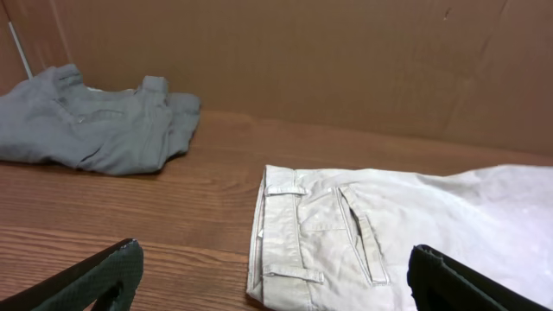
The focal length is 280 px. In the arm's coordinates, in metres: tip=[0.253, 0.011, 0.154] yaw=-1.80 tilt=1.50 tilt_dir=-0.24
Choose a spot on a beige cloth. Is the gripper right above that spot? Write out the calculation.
Beige cloth: at (342, 220)
Spot straight below the gripper: below the image
Gap right in the image ≈ 0.094 m
Gap up in the image ≈ 0.173 m
Image right, in the arm's axes = (cos(yaw), sin(yaw)) = (cos(-1.80), sin(-1.80)) = (-0.227, -0.974)
Image up, in the arm's axes = (-sin(yaw), cos(yaw)) = (0.974, -0.227)
Move = gap right × image right + gap up × image up = 0.094 × (-0.227, -0.974) + 0.173 × (0.974, -0.227) = (0.147, -0.131) m
New position = tip + move = (0.253, 0.011) + (0.147, -0.131) = (0.400, -0.120) m
Distance to move = √(0.147² + (-0.131)²) = 0.197 m
Lined up (within 0.02 m)? 0.197 ≥ 0.02, so no
